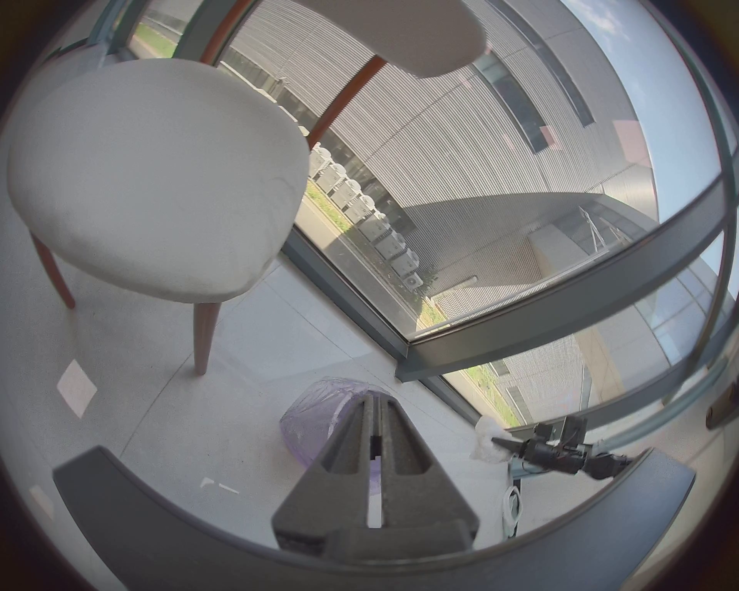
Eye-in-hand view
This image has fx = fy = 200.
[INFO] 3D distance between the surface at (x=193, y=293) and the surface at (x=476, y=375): 1191 millimeters.
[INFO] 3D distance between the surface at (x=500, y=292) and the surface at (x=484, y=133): 507 millimeters.
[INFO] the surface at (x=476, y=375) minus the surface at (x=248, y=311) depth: 461 millimeters.
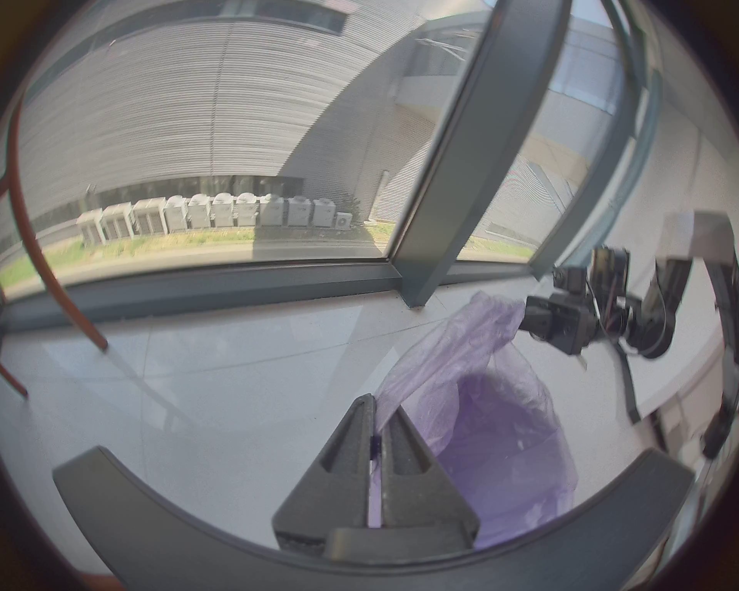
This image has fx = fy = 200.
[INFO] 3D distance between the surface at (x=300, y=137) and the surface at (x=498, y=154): 369 millimeters.
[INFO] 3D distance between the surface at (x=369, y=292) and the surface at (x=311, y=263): 181 millimeters.
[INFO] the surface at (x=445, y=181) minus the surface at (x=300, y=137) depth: 95 millimeters.
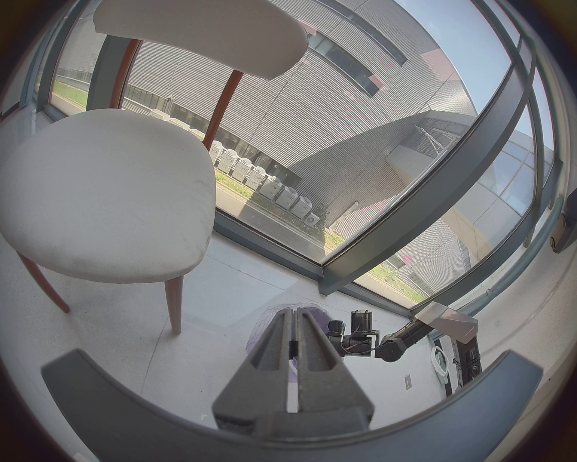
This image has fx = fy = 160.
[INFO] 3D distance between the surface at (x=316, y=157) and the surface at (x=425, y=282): 1437 millimeters.
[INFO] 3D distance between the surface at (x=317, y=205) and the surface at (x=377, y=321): 1035 millimeters.
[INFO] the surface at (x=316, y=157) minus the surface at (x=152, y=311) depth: 220 millimeters.
